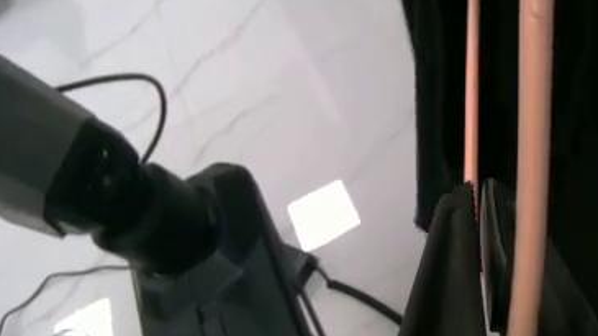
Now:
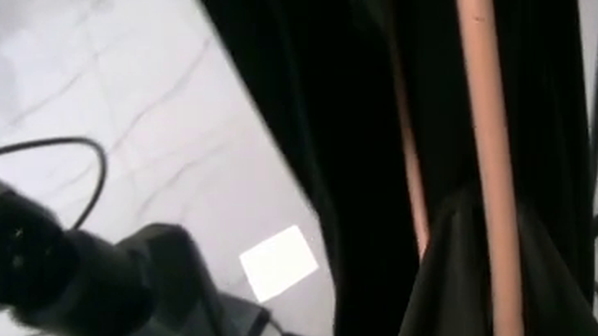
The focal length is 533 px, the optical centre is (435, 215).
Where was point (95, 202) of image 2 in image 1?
[155, 145]
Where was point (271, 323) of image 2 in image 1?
[317, 270]
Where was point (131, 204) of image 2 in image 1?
[190, 148]
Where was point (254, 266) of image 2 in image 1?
[301, 217]
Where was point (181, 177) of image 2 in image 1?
[236, 125]
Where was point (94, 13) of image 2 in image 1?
out of view
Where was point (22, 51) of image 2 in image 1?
out of view
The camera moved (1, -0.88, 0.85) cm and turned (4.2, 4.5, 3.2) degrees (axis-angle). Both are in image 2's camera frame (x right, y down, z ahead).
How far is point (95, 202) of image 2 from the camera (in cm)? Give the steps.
Match in image 1: (155, 145)
Lens distortion: small
Without the rotation = (155, 145) rotated by (-4.2, -4.5, -3.2) degrees = (99, 200)
Shift in x = 99 - 95 = 4 px, too small to triangulate
Estimated depth ≈ 151.5 cm
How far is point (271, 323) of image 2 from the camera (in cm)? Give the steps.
Match in image 1: (317, 270)
Lens distortion: small
Without the rotation = (317, 270) rotated by (-4.2, -4.5, -3.2) degrees = (275, 319)
Shift in x = 275 - 271 = 4 px, too small to triangulate
Estimated depth ≈ 119.3 cm
